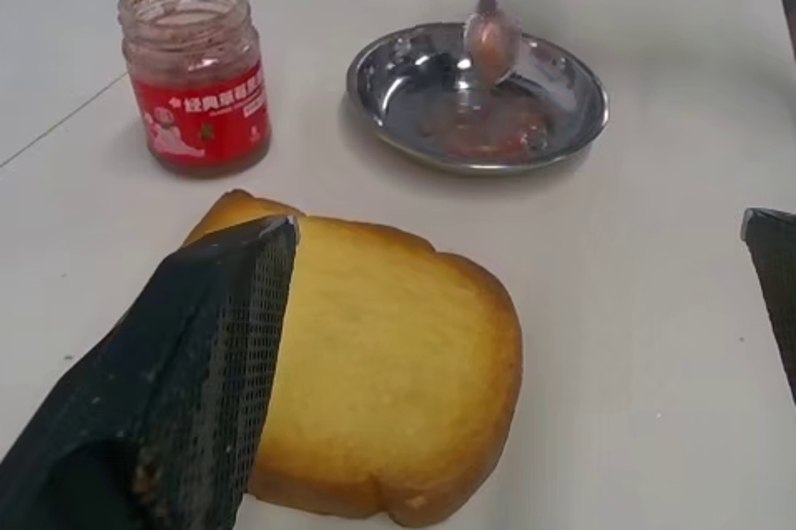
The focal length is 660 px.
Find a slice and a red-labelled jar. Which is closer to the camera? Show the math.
Slice: pixel (396, 386), depth ~ 21.5 cm
Red-labelled jar: pixel (190, 37), depth ~ 27.1 cm
Comparison: 21.5 < 27.1
Answer: slice
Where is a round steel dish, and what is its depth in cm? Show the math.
Location: (414, 88)
Edge pixels: (348, 80), (605, 122)
Apparent size = sqrt((605 - 348)**2 + (122 - 80)**2) = 260 px
Physical size ~ 13.6 cm
Distance from the camera = focal length * physical size / apparent size = 660 * 13.6 / 260 = 34.5 cm
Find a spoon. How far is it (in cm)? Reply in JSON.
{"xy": [492, 34], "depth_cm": 37.7}
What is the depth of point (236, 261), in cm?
7.6
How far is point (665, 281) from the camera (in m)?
0.290
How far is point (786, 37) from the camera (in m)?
0.493
